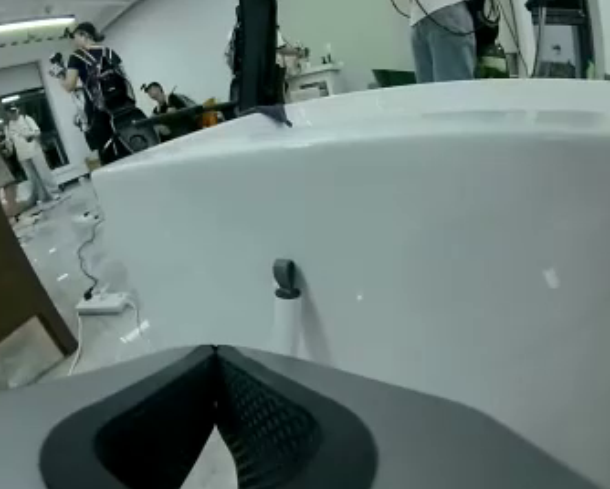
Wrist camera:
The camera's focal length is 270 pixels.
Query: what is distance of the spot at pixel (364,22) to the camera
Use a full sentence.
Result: From the viewpoint of this photo, the spot at pixel (364,22) is 2.35 m away.
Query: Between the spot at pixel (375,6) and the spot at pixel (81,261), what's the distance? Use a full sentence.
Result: In the real scene, the spot at pixel (375,6) and the spot at pixel (81,261) are separated by 3.34 m, point to point.
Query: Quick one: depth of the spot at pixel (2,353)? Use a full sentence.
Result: Along the camera's viewing axis, the spot at pixel (2,353) is 0.60 m out.
